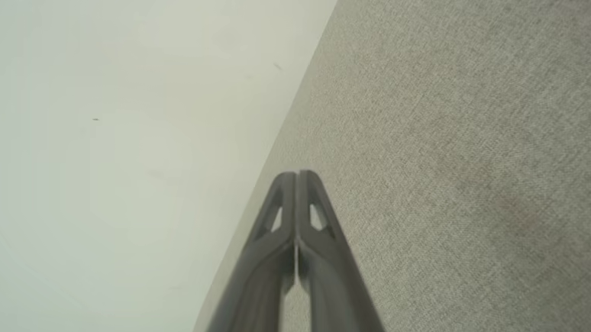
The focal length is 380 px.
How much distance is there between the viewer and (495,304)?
151mm

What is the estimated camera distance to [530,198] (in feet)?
0.489

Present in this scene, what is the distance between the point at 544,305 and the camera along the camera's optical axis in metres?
0.134

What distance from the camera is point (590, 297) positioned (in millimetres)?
120

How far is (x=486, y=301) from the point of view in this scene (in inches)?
6.12

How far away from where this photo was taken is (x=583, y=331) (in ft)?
0.392

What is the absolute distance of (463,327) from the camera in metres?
0.162

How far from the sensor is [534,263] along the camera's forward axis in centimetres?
14.1

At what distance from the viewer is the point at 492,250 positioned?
6.23 inches

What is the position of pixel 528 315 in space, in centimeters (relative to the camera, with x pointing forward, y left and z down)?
(13.8, -9.0, 5.7)
